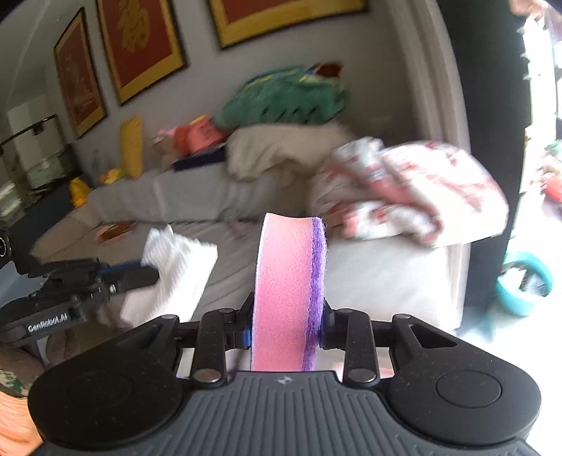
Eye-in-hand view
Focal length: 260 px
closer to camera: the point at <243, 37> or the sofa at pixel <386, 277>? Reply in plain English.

Pretty sure it's the sofa at pixel <386, 277>.

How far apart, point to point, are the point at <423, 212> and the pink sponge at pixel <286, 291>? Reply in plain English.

Roughly 0.433 m.

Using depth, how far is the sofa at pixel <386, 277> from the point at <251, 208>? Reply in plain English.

Around 0.800 m, point to point.

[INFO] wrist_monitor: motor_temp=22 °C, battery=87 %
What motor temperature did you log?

22 °C

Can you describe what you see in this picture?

My black gripper is holding a pink and purple sponge-like object in front of a blurry room with a light-coloured sofa, piles of cloth and framed pictures on the wall.

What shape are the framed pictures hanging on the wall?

The framed pictures are rectangular.

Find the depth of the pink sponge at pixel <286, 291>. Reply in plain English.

The pink sponge at pixel <286, 291> sits about 0.095 m away.

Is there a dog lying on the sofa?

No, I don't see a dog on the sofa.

